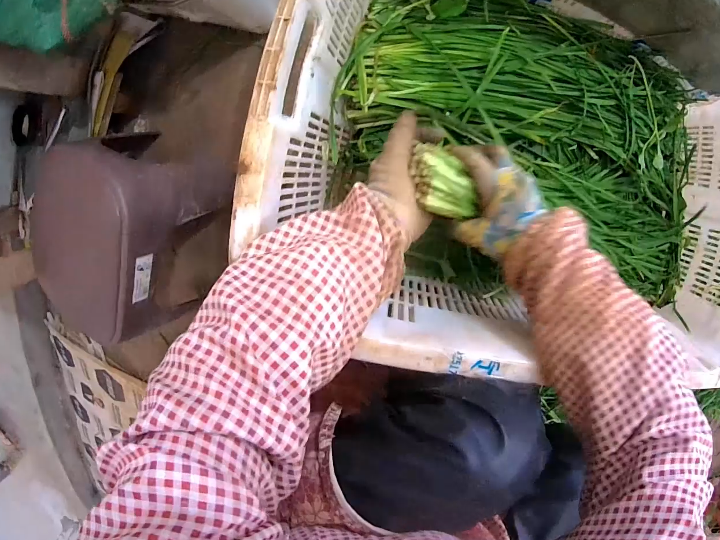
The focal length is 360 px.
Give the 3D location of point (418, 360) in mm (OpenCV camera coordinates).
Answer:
(48, 78, 296)

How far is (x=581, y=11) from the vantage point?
32.7 centimetres

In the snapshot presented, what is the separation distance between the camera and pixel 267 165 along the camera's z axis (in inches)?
10.79

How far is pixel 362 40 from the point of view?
1.271 ft

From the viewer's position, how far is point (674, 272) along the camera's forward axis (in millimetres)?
443

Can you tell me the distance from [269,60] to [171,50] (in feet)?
1.879

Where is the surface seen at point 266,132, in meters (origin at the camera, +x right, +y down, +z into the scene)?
(-0.077, -0.107, 0.262)

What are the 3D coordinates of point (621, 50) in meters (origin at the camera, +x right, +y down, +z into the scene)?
(0.411, -0.345, 0.367)

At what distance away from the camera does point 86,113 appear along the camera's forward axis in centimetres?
52.1

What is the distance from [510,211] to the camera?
0.306 meters

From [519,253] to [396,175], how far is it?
13.3cm

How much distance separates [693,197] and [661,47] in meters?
0.285

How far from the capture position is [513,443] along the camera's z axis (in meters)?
0.210

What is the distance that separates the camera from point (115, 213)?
14.58 inches

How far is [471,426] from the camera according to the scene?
0.225 meters
